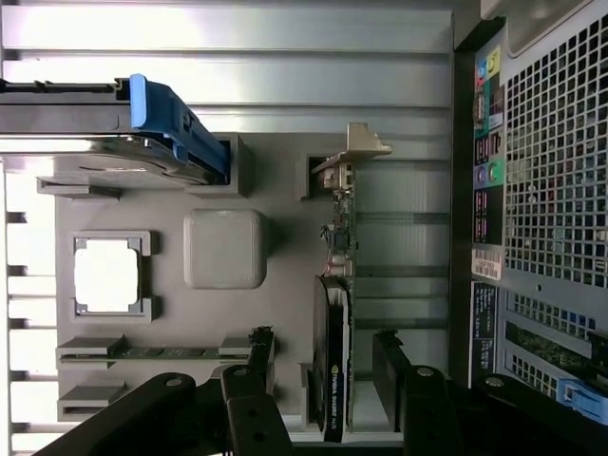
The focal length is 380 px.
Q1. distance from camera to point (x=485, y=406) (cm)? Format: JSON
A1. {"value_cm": 9.4}

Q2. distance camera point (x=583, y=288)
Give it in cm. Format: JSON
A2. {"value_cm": 16.0}

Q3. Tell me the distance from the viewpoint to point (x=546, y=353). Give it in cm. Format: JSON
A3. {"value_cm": 20.9}

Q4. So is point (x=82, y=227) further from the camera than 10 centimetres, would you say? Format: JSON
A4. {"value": true}

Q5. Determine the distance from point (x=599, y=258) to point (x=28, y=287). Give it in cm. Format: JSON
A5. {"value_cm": 35.5}

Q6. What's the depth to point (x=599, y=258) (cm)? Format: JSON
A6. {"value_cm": 15.2}

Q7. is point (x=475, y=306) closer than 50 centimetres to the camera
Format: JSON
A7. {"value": true}

